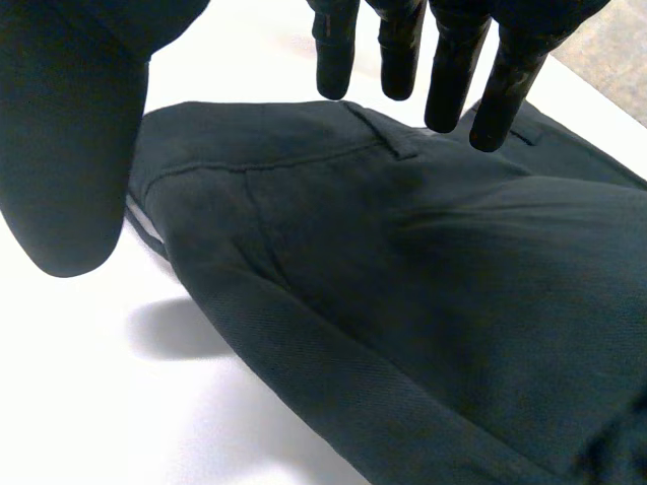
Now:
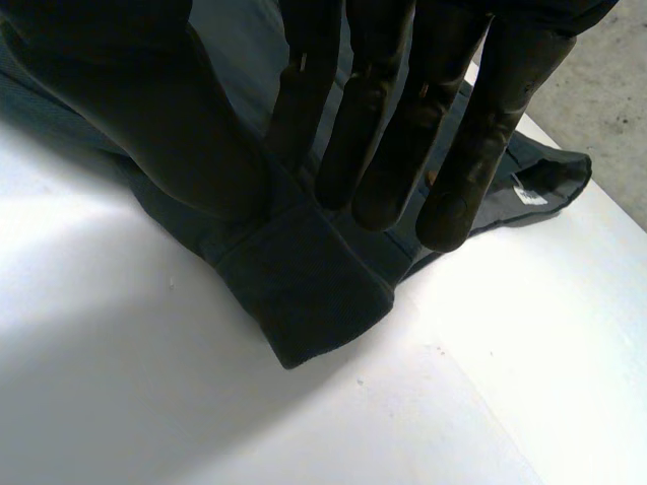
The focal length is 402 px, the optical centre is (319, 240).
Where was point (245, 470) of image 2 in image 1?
out of view
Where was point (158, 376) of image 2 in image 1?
out of view
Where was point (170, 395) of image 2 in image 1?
out of view
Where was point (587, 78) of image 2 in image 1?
out of view
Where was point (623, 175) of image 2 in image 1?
out of view
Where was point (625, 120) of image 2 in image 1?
out of view
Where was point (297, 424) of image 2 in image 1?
out of view
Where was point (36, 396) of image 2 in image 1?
out of view
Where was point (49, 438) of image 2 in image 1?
out of view
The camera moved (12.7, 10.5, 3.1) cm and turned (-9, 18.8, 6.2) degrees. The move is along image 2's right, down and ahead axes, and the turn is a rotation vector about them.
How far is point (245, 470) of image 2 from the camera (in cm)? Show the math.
Match in image 1: out of view, so can't triangulate
Depth ≈ 20.3 cm
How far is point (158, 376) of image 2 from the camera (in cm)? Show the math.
Match in image 1: out of view, so can't triangulate
Depth ≈ 20.8 cm
